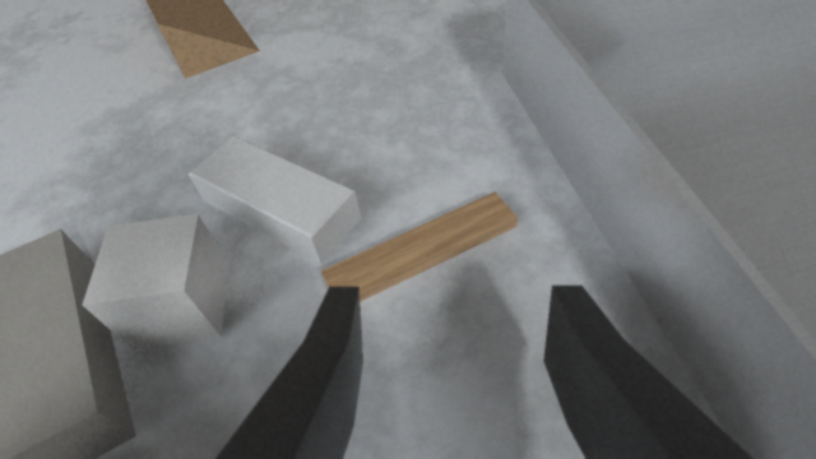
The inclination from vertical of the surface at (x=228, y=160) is 90 degrees.
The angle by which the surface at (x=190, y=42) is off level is 90 degrees.
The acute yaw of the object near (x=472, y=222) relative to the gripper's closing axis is 27 degrees.
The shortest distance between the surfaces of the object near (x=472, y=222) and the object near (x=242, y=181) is 6 millimetres.
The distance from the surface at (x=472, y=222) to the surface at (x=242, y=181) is 85 millimetres.
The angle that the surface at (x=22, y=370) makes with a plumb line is 90 degrees.
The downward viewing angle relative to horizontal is 51 degrees.
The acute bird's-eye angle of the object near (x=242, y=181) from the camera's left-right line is 33 degrees.
